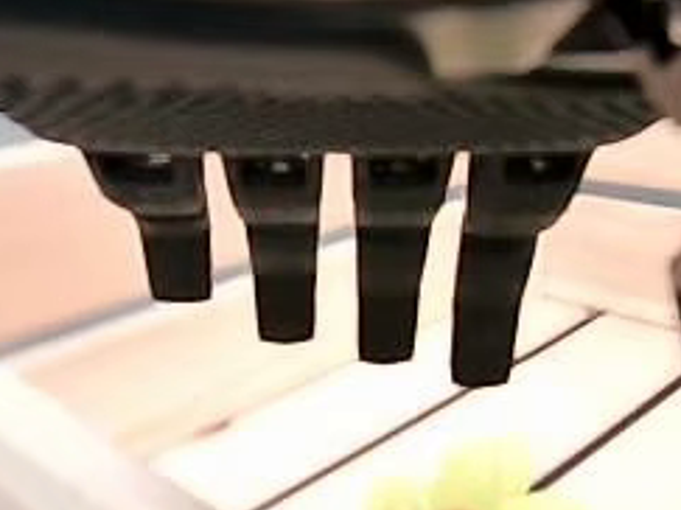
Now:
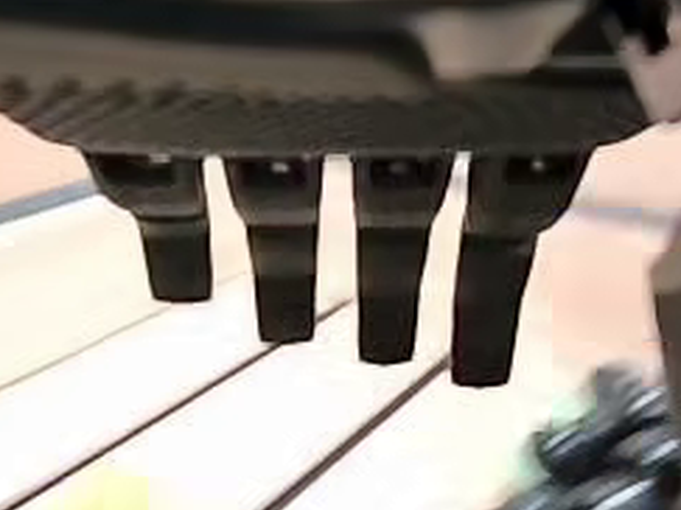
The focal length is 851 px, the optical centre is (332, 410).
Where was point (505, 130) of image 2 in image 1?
on the gripper
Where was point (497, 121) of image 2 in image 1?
on the gripper
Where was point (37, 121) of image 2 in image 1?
on the gripper
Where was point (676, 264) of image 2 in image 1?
on the gripper
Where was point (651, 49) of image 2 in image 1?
on the gripper
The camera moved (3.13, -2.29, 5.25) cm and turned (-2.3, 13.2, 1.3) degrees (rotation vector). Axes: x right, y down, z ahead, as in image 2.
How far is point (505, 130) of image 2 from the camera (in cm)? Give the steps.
Match in image 1: it moves with the camera, so can't triangulate
Depth by eye ~ 7.2 cm
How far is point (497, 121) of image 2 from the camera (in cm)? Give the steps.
Match in image 1: it moves with the camera, so can't triangulate
Depth by eye ~ 7.1 cm
